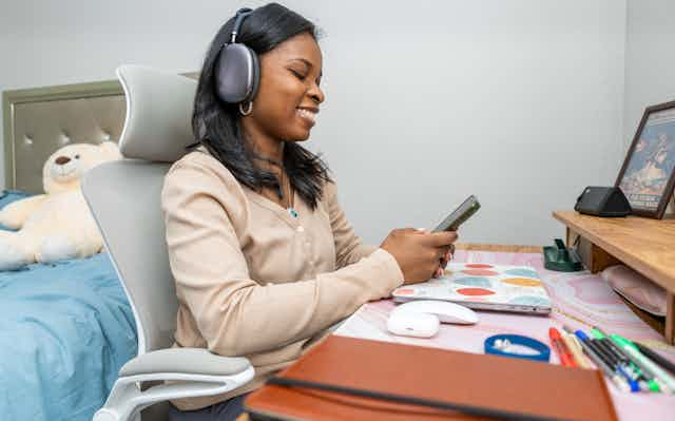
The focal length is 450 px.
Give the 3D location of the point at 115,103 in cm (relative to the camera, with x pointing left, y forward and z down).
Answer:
(95, 192, -45)

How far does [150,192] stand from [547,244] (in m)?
1.19

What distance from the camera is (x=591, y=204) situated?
949 mm

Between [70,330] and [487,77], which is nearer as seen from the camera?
[70,330]

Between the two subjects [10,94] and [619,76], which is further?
[10,94]

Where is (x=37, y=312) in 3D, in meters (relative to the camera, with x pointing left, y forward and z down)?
(0.68, 1.01, 0.23)

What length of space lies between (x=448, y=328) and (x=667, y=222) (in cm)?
51

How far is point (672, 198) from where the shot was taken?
0.89 meters

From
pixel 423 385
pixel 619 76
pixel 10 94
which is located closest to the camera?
pixel 423 385

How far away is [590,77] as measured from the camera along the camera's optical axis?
1.34m

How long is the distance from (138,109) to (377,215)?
964 millimetres

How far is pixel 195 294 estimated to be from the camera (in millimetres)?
645

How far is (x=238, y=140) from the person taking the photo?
0.87 meters

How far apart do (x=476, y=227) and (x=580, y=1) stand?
737mm

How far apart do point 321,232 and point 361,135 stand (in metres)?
0.74

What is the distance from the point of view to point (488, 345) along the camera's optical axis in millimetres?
494

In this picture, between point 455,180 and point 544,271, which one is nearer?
point 544,271

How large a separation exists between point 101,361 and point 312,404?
2.89 ft

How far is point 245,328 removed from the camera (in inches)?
24.2

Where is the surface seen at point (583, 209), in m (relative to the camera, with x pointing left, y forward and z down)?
(-0.53, 0.97, 0.00)

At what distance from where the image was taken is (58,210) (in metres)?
1.54

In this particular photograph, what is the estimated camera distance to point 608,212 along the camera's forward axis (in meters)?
0.90

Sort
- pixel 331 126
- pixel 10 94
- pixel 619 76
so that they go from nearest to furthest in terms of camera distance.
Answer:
pixel 619 76
pixel 331 126
pixel 10 94
